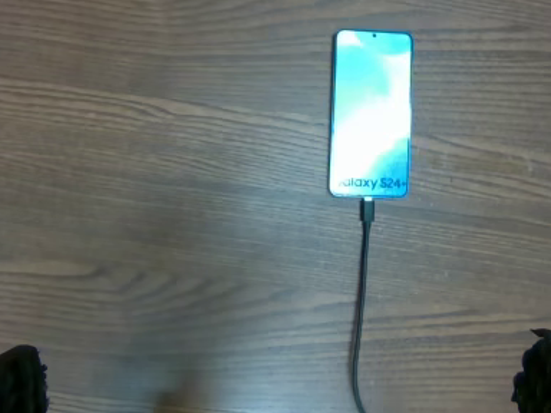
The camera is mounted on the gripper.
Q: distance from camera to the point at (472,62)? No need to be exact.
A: ~46 cm
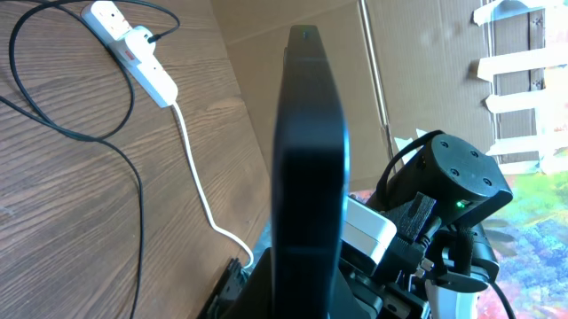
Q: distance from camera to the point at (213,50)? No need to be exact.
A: ~86 cm
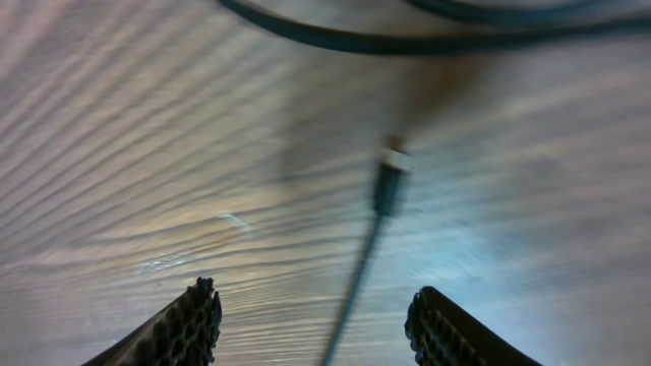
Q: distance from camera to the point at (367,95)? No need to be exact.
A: ~12 cm
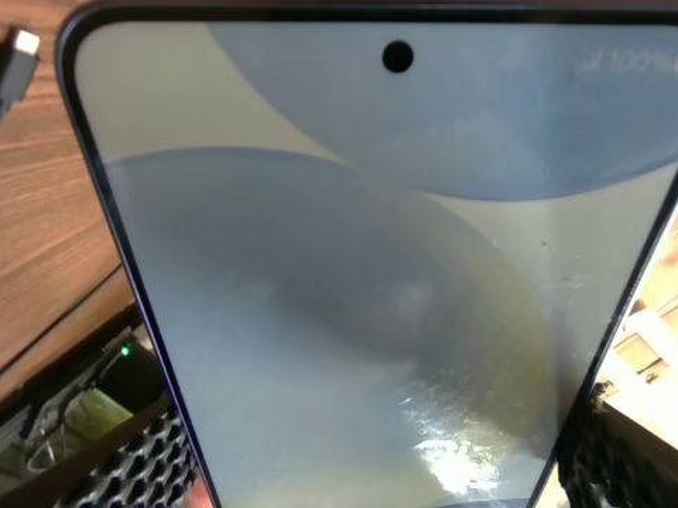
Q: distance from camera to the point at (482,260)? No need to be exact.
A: ~7 cm
